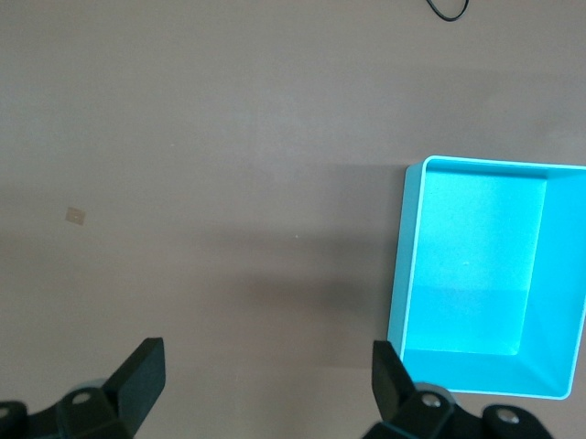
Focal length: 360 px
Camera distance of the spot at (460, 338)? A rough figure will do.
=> Roughly 0.58 metres from the viewpoint.
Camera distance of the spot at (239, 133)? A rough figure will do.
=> Roughly 0.54 metres from the viewpoint.
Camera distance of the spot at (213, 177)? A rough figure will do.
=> Roughly 0.55 metres from the viewpoint.
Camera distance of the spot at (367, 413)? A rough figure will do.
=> Roughly 0.60 metres from the viewpoint.
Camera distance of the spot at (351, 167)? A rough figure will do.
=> Roughly 0.54 metres from the viewpoint.
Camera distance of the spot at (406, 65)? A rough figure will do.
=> Roughly 0.52 metres from the viewpoint.
